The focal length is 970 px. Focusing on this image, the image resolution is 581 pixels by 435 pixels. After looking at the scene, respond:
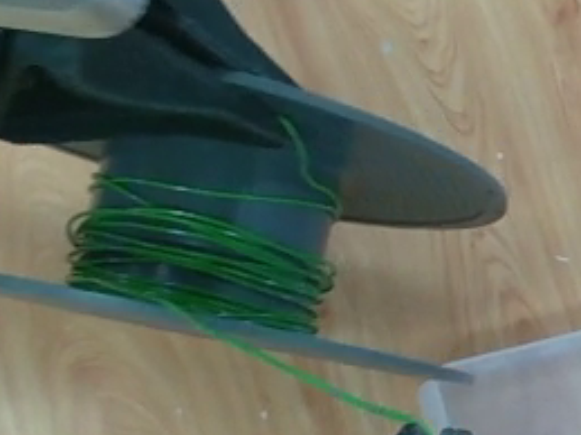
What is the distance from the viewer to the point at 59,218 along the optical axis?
50.0 cm

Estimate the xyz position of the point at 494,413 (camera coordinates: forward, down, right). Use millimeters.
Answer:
(475, 99, 104)

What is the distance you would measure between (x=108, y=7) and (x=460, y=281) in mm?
380

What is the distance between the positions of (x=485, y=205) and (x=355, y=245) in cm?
18.2

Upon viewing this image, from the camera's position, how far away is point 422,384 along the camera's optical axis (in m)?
0.48

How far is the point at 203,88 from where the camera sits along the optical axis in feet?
0.81

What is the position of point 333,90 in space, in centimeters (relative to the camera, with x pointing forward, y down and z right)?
(52.3, -6.6, 2.5)

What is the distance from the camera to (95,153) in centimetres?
36.6

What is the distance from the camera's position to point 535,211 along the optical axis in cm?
50.7

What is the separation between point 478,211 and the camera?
1.077 ft

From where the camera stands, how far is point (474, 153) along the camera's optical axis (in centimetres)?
51.6

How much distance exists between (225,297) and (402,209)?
0.07 metres

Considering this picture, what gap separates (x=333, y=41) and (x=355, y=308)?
0.475 ft

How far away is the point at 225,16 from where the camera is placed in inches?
9.86

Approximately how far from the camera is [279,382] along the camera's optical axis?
1.574ft

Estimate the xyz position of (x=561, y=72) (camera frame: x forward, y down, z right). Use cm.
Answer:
(53.1, -8.1, 15.2)

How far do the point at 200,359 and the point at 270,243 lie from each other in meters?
0.18
